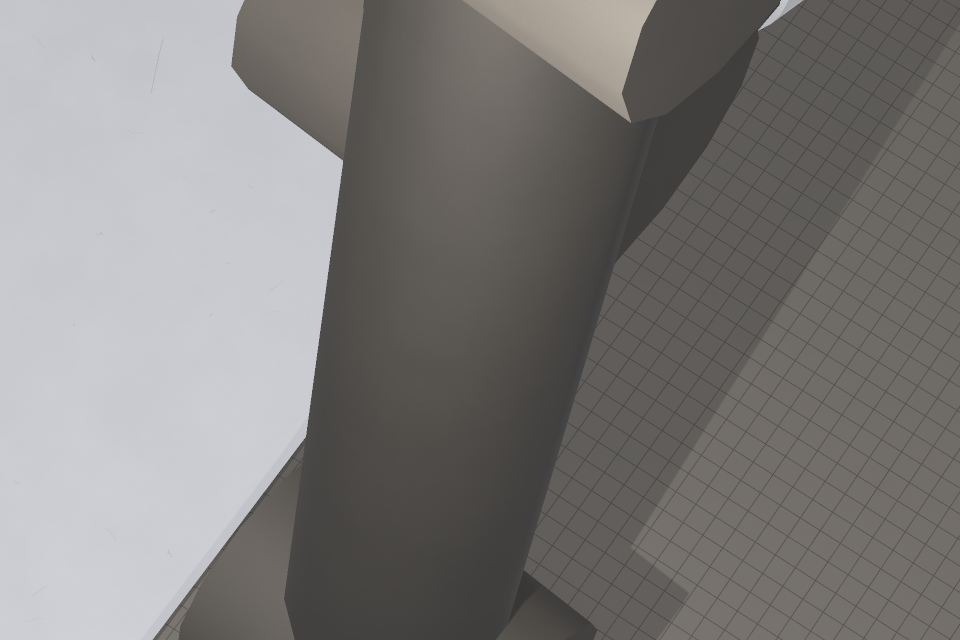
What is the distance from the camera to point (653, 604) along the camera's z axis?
1091mm

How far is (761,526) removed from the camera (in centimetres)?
110.3

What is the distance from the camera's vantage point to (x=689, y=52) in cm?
56.9

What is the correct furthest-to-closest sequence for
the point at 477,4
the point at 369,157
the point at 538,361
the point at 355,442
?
the point at 355,442 → the point at 538,361 → the point at 369,157 → the point at 477,4

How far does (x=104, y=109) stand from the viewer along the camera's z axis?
216.7 centimetres

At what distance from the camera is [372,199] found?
0.66m

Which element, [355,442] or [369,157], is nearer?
[369,157]

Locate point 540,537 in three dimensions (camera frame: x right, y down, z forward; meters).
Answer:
(0.023, 0.082, 1.101)

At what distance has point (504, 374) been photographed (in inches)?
27.79

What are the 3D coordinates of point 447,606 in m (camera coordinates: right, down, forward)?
(-0.009, 0.081, 0.821)

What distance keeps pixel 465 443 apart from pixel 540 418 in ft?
0.07

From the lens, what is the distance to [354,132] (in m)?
0.66

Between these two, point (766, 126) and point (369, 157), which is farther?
point (766, 126)

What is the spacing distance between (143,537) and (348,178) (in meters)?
1.39

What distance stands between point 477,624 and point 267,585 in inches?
3.05

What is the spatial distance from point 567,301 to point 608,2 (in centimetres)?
16.4

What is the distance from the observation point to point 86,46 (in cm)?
218.7

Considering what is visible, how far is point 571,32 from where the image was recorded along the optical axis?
0.55m

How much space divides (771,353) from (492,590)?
32.8cm

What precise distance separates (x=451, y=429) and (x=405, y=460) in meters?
0.02

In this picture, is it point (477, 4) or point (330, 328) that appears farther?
point (330, 328)

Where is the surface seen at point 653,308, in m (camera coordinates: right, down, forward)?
(0.068, -0.004, 1.138)

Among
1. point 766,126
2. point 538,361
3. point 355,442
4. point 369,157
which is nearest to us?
point 369,157
